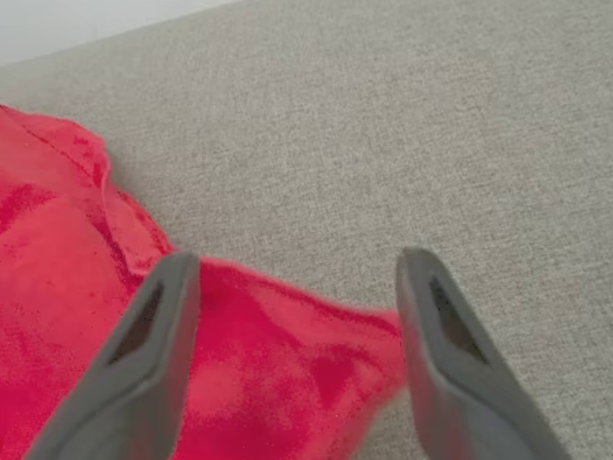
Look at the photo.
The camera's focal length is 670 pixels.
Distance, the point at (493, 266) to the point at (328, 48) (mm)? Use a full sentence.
The straight-line distance between the point at (493, 266) and the point at (328, 48) is 168 millimetres.
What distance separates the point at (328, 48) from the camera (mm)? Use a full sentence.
From the lens, the point at (328, 48) is about 340 millimetres away.
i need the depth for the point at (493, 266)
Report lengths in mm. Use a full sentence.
From where the picture was taken, the point at (493, 266) is about 217 millimetres away.
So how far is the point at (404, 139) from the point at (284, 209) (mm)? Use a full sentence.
The distance separating the point at (404, 139) and the point at (284, 209) is roughly 58 millimetres.
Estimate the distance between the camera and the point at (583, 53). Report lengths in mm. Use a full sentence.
The point at (583, 53) sits 289 millimetres from the camera.
